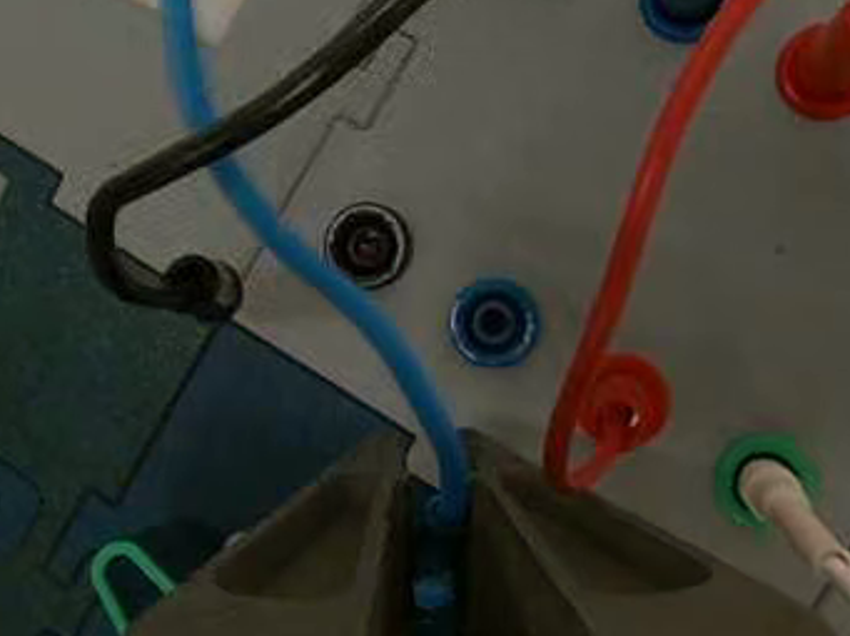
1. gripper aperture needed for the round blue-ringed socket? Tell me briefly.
A grasp on the round blue-ringed socket requires a jaw opening of about 1.4 centimeters.
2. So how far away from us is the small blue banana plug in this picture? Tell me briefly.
The range from the camera to the small blue banana plug is 12.9 centimeters.
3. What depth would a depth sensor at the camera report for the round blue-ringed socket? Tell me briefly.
The depth of the round blue-ringed socket is 16.3 centimeters.
